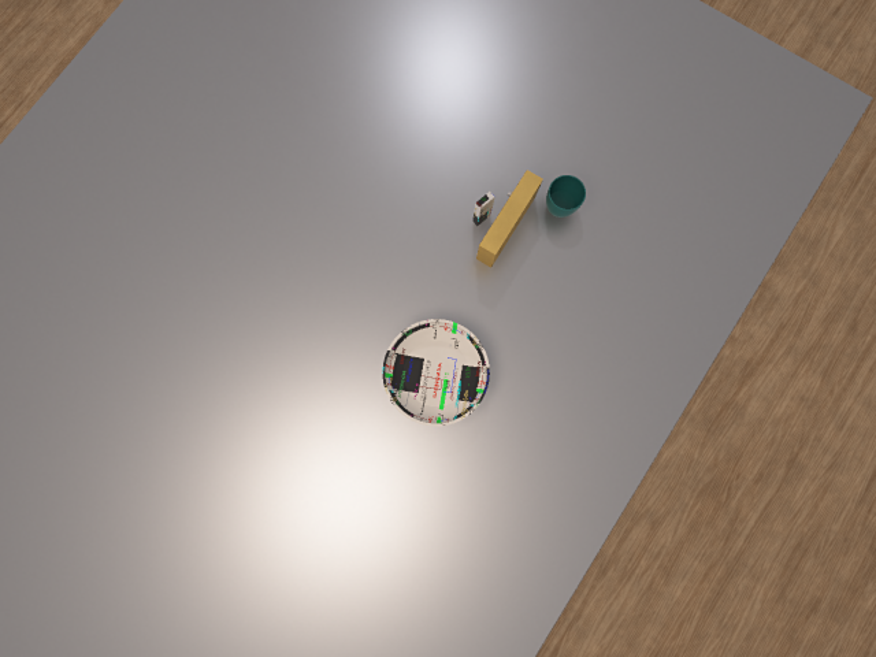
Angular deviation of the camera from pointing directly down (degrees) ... 9°
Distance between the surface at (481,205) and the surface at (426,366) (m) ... 0.213 metres
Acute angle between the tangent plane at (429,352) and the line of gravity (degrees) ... 90°
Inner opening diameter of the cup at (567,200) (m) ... 0.045 metres
